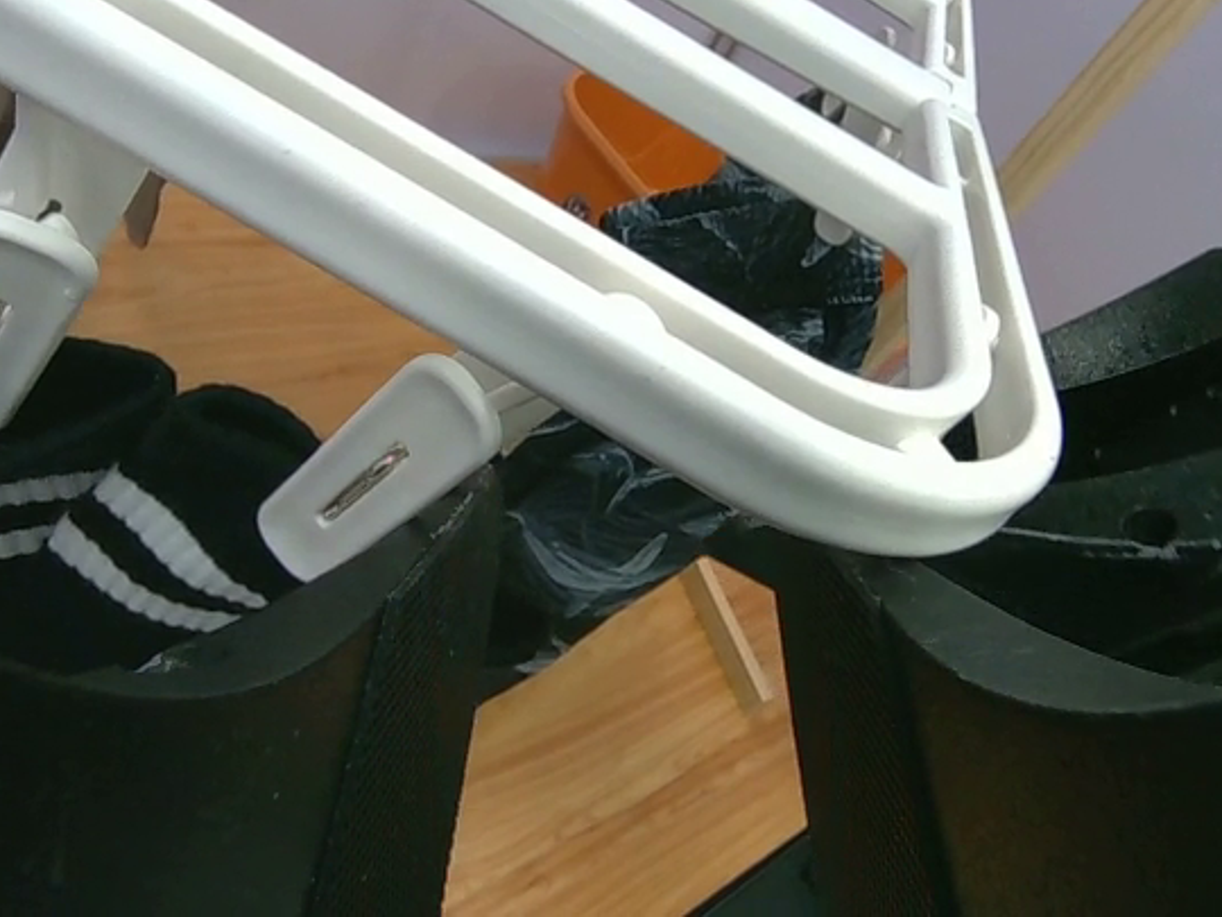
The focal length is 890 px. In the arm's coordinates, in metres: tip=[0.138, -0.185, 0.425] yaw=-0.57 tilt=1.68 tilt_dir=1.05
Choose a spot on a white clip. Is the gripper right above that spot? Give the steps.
White clip: pixel (428, 429)
Where the gripper would land: below the picture
Error right in the picture ≈ -0.037 m
Error up in the picture ≈ -0.002 m
Picture right, in the arm's axes = (cos(yaw), sin(yaw)) = (cos(-0.57), sin(-0.57)) = (0.842, -0.540)
Picture up, in the arm's axes = (-sin(yaw), cos(yaw)) = (0.540, 0.842)
Move = error right × picture right + error up × picture up = -0.037 × (0.842, -0.540) + (-0.002) × (0.540, 0.842) = (-0.032, 0.018) m
New position = tip + move = (0.138, -0.185) + (-0.032, 0.018) = (0.106, -0.167) m
Distance to move = √((-0.032)² + 0.018²) = 0.037 m
Lined up (within 0.02 m)? 0.037 ≥ 0.02, so no
